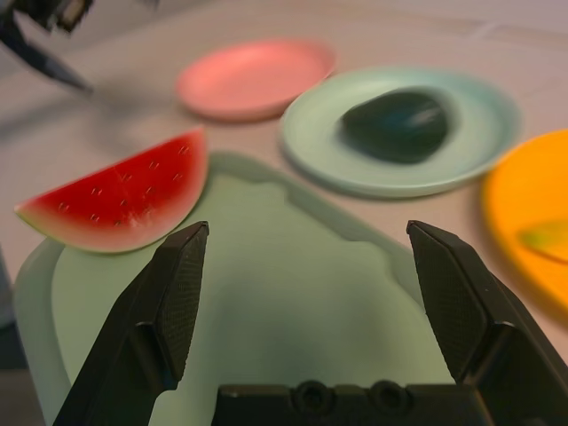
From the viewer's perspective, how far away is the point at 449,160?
26.3cm

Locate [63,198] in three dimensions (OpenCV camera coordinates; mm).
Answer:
(-130, -9, 209)

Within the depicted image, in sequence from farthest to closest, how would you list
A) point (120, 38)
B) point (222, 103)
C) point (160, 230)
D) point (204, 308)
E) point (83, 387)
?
1. point (120, 38)
2. point (222, 103)
3. point (160, 230)
4. point (204, 308)
5. point (83, 387)

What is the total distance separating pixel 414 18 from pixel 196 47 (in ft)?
1.040

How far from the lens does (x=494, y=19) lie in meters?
0.451

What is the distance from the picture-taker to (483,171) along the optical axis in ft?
0.781

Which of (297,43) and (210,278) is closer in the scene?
(210,278)

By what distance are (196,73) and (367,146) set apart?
0.244 m

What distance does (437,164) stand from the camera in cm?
26.2

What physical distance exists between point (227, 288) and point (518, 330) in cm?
16.5

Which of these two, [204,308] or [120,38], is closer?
[204,308]

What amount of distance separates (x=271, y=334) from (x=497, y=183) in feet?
0.569

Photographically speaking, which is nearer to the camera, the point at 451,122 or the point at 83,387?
the point at 83,387

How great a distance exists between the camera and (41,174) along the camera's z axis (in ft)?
1.088

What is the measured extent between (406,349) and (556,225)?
12.1 centimetres

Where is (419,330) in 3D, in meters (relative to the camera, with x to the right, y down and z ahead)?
(0.074, 0.063, 0.184)

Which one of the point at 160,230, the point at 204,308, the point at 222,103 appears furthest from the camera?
the point at 222,103

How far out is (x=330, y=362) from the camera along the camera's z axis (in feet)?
0.584

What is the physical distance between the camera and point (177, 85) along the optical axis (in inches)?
15.28

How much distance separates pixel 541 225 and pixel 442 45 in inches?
11.83

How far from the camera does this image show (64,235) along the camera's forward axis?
0.214m

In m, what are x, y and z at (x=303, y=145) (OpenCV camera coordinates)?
(0.021, -0.057, 0.296)

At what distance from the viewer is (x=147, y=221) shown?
243 millimetres
